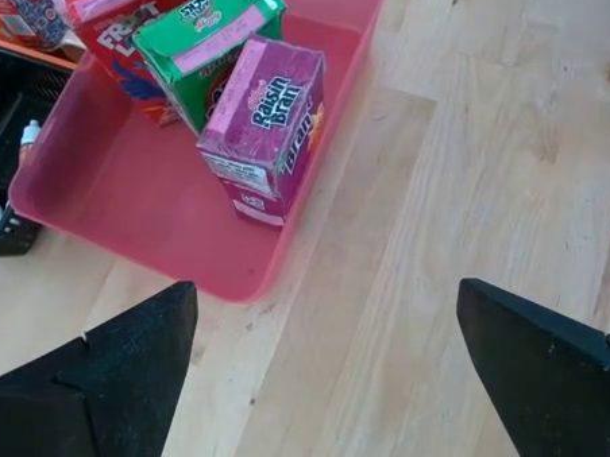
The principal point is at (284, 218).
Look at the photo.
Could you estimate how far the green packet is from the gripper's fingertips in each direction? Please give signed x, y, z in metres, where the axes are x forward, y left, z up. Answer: [0.122, 0.061, 0.112]
